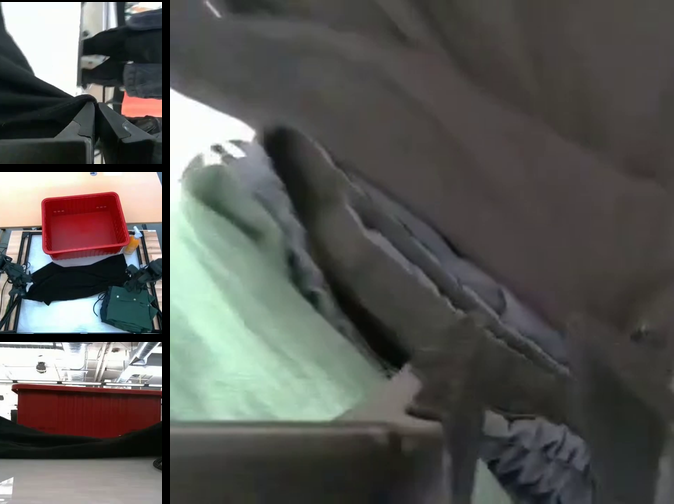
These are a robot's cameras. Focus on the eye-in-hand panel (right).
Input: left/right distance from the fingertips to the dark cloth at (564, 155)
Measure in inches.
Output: 1.1 inches right
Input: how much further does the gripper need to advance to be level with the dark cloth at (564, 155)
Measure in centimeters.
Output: 11.8 centimeters
